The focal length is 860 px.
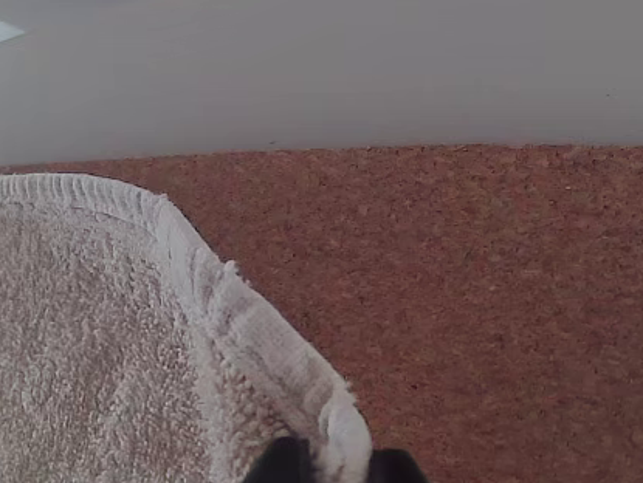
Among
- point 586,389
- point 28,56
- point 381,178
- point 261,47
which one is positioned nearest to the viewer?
point 586,389

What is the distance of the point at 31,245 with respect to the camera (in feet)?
0.779

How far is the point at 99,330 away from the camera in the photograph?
20.9 cm

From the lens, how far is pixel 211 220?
200 millimetres

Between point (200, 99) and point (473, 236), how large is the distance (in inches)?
3.55

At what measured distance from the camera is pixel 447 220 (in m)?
0.163

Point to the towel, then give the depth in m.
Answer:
(55, 339), 0.220 m

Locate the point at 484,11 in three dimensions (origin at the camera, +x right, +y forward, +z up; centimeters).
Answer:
(3.4, 17.2, 4.9)

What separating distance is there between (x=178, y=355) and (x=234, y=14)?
9.0 cm

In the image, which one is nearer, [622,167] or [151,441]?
[622,167]

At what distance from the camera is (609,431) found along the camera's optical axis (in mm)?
136

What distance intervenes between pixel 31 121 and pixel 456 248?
0.540ft

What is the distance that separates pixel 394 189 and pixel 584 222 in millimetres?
41

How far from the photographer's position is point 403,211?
0.556 ft

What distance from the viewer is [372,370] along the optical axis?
166 millimetres

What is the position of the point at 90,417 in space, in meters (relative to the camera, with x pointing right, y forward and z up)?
(-0.059, 0.205, -0.044)

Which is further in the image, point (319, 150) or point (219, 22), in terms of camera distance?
point (219, 22)

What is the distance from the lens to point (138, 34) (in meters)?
0.240
